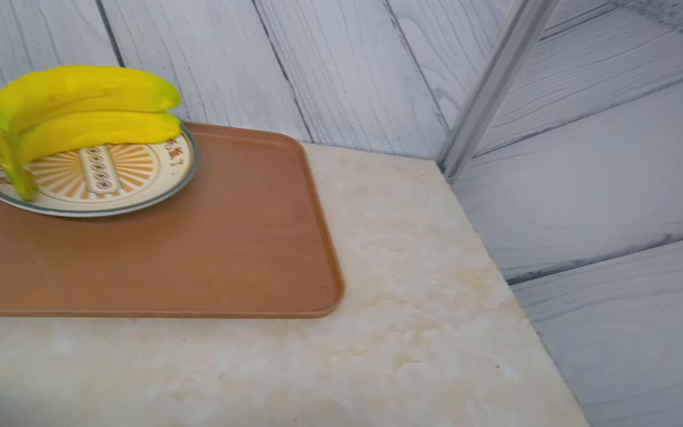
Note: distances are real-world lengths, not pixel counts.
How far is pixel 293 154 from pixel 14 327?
1.106 feet

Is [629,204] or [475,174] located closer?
[629,204]

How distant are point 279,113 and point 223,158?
11.6 cm

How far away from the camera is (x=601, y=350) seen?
0.365 meters

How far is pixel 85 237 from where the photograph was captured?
0.280m

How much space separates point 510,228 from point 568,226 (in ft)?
0.194

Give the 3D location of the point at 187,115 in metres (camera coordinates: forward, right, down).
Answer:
(0.476, -0.201, -0.116)

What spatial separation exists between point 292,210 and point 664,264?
330 millimetres

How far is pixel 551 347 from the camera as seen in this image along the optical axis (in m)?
0.389

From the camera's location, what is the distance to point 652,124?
422mm

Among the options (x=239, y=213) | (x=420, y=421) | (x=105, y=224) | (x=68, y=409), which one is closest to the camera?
(x=68, y=409)

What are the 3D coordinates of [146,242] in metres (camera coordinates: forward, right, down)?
(0.296, -0.167, 0.022)

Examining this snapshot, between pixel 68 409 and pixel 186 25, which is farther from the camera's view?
pixel 186 25

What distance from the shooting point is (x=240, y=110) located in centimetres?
49.2

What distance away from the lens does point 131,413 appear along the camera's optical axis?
0.198 metres

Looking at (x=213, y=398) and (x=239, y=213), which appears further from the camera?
(x=239, y=213)

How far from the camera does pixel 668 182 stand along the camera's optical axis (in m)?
0.398

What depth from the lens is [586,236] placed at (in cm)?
43.1

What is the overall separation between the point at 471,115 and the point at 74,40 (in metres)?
0.493

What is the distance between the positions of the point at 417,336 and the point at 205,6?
15.50 inches

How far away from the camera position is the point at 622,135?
17.35 inches

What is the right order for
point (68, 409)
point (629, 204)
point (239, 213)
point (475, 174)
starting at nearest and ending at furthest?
1. point (68, 409)
2. point (239, 213)
3. point (629, 204)
4. point (475, 174)

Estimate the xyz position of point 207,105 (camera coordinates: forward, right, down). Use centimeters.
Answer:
(47.8, -17.4, -12.6)
